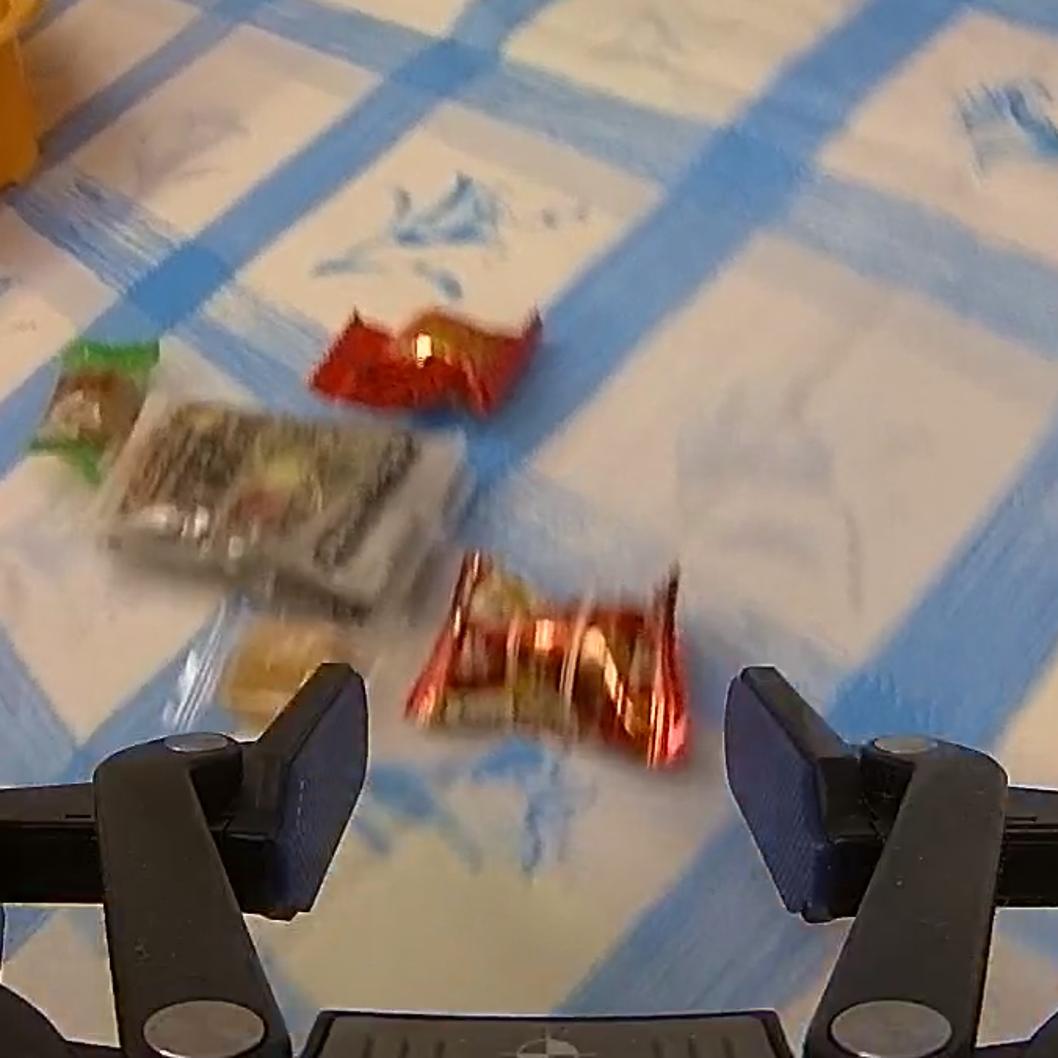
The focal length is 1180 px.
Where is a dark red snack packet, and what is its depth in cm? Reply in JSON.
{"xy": [518, 660], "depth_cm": 21.2}
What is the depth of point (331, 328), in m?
0.302
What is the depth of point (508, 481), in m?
0.257
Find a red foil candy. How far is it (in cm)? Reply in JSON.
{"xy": [439, 364], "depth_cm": 25.7}
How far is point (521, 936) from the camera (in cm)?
19.0
